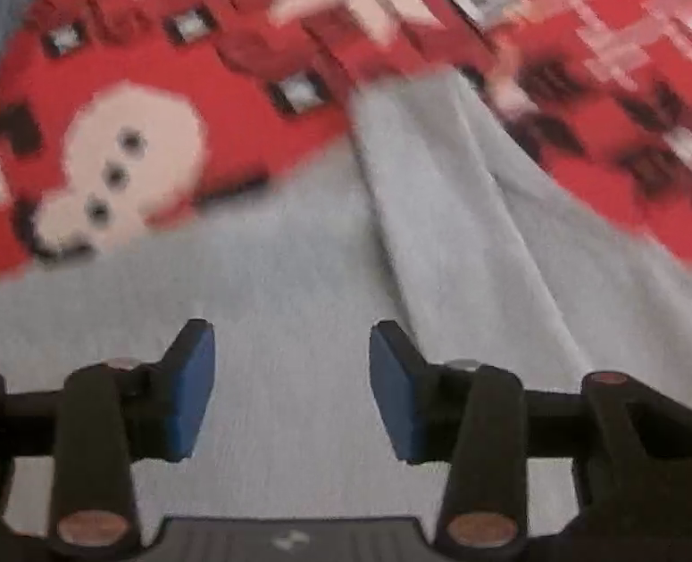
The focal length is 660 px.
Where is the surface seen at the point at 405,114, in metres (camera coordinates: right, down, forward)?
(0.023, -0.064, 0.249)

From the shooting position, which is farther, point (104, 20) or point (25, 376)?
point (104, 20)

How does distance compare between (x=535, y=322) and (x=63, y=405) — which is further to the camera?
(x=535, y=322)

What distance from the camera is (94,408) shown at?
81 mm

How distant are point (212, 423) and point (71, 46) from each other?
0.655ft

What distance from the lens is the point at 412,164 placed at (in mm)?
245

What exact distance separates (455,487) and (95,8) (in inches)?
12.51

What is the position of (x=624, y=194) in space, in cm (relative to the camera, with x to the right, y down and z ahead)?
(11.3, -3.1, 25.0)

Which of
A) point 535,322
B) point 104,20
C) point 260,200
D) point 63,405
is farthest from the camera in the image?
point 104,20

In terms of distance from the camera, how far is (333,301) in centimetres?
24.5

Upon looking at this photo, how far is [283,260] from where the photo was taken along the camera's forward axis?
0.25 meters

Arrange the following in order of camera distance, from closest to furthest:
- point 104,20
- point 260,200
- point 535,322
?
1. point 535,322
2. point 260,200
3. point 104,20

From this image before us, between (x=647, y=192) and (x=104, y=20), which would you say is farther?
(x=104, y=20)

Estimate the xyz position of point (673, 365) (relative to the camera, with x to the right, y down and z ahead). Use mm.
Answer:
(119, 34, 219)

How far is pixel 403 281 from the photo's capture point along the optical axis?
0.24 metres

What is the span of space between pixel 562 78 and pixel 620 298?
10.1cm

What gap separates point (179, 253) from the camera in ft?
0.85

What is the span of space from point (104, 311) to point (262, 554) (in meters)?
0.22

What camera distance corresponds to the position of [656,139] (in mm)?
253

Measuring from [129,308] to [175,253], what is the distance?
0.03m

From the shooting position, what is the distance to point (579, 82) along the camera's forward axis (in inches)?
10.38

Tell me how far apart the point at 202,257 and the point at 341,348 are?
0.218 ft

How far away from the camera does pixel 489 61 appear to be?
10.64 inches
